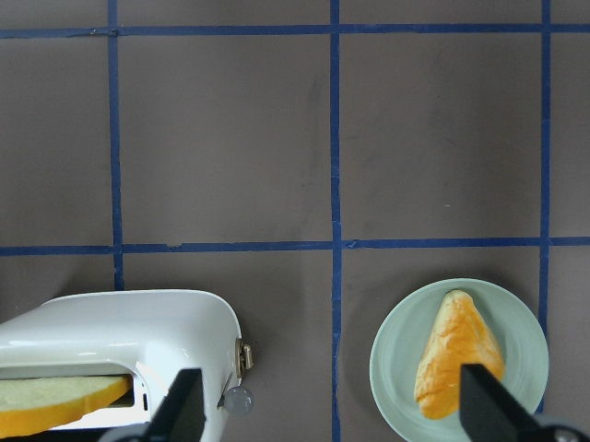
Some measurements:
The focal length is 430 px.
The spot at (7,396) is it farther from camera than the spot at (400,115)?

no

The spot at (17,420) is it farther from camera than the spot at (263,197)?

no

Estimate how far from the lens the spot at (75,169) is. In centimetres, please. Digits only.

47.1

Could you estimate how far the spot at (182,40) is from the camera? In centimetres, please. Digits only.

46.5

Let me check the distance from the spot at (7,396) to the spot at (17,420). In centimetres, please. Digits only.

3.1

Estimate the distance between the camera and the spot at (323,60). In centimetres, please. Digits only.

47.0

Checking: how far is the spot at (323,60) from the spot at (75,169)? In centimetres, please. Digits only.

30.0

